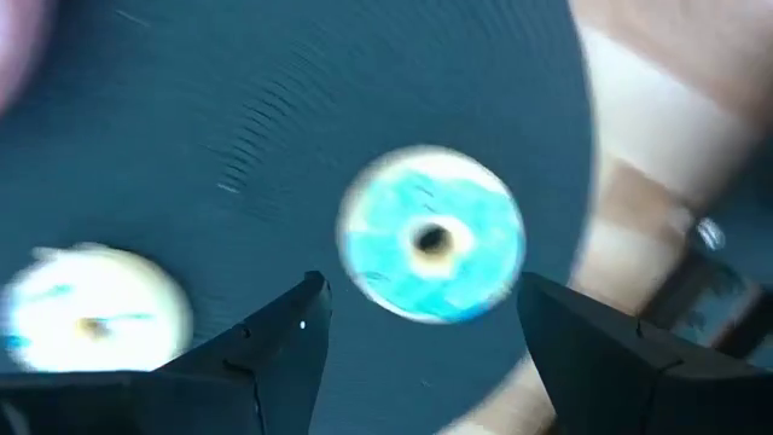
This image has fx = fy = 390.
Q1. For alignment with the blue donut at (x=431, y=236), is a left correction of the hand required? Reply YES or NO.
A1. NO

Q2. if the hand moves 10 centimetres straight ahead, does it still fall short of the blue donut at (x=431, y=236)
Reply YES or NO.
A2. NO

